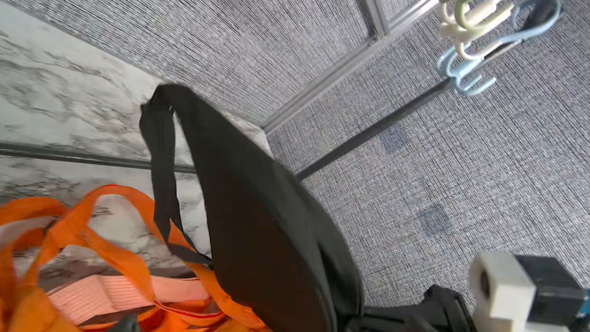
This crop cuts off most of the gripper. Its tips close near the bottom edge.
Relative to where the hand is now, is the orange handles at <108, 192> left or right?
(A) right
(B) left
(B) left
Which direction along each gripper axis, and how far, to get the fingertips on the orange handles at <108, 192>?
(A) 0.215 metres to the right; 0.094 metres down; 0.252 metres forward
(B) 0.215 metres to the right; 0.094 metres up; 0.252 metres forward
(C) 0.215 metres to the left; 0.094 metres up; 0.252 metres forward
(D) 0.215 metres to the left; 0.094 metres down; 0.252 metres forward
(D) 0.215 metres to the left; 0.094 metres down; 0.252 metres forward
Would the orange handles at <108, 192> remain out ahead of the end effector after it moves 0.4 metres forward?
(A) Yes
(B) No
(B) No
